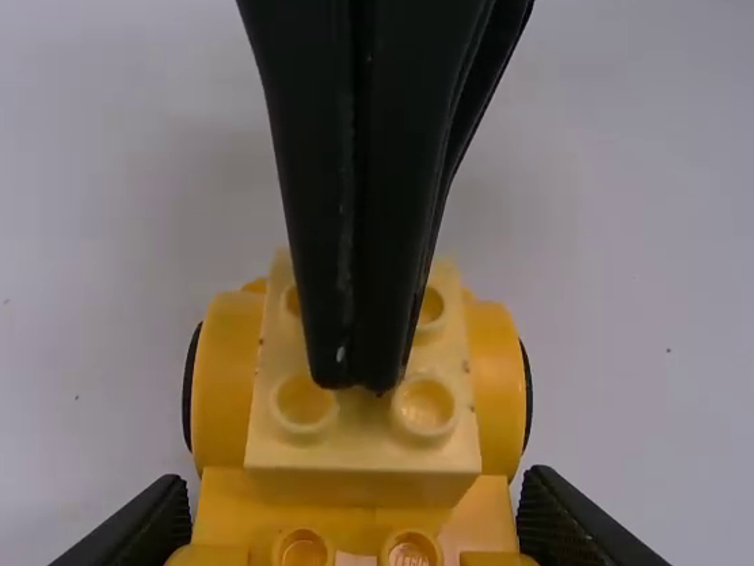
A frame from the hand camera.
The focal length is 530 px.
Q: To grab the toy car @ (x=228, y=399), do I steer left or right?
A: left
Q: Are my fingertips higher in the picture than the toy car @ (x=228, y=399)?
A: no
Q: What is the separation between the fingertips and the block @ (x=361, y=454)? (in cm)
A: roughly 2.6cm
